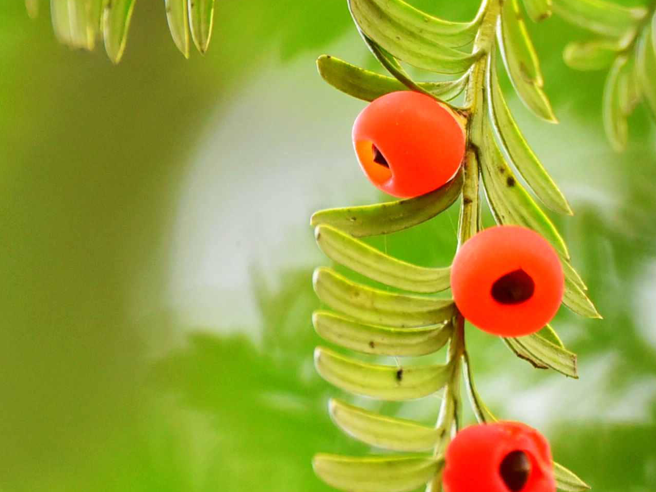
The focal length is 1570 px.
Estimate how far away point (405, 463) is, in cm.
14.3
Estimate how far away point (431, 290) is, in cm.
14.9
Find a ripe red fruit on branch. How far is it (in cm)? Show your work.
Pixel: (409, 143)
Edges: (353, 123), (460, 162)
Size in the image = √((460 − 353)² + (162 − 123)²) = 114 px
Real size ≈ 1.0 cm
Depth = focal length × real size ÷ size in the image = 1570 × 1.0 ÷ 114 = 13.8 cm
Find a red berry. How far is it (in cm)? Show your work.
Pixel: (507, 280)
Edges: (458, 250), (557, 312)
Size in the image = √((557 − 458)² + (312 − 250)²) = 117 px
Real size ≈ 1.0 cm
Depth = focal length × real size ÷ size in the image = 1570 × 1.0 ÷ 117 = 13.4 cm
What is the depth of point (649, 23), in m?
0.199
